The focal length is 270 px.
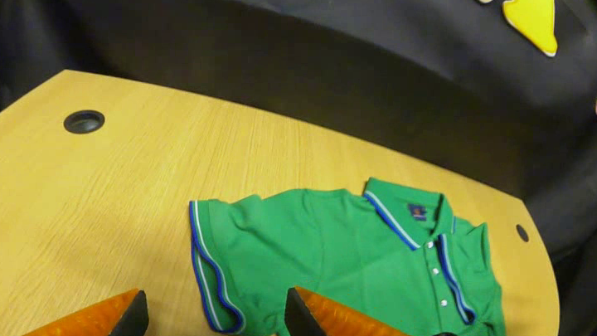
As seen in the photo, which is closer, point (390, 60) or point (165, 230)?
point (165, 230)

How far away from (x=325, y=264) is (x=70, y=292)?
0.25m

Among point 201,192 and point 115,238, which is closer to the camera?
point 115,238

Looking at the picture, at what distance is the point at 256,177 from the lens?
321mm

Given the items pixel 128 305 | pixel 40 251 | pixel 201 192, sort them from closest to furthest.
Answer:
pixel 128 305
pixel 40 251
pixel 201 192

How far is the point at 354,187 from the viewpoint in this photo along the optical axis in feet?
1.22

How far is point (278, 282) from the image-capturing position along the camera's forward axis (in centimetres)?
23.1

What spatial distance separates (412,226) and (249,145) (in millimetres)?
258

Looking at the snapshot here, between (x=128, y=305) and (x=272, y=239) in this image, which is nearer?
(x=128, y=305)

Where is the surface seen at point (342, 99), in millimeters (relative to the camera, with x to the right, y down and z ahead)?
(72, -118, 402)

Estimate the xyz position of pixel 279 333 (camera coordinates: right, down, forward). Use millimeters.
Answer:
(-5, 169, 197)

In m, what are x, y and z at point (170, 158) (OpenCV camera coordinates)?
(-0.153, -0.012, 0.293)

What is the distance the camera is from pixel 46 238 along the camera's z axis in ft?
0.52

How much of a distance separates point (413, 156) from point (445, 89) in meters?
0.17

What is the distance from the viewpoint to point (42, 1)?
17.2cm

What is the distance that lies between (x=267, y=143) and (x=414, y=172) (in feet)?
0.91

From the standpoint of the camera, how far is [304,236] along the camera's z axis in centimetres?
28.2

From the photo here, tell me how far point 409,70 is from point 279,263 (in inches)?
13.18

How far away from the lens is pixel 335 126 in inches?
17.47

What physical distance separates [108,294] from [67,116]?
0.933ft

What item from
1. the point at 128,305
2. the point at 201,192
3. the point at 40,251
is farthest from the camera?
the point at 201,192

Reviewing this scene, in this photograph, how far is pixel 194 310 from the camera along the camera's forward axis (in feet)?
0.62

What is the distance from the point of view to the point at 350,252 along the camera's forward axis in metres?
0.28
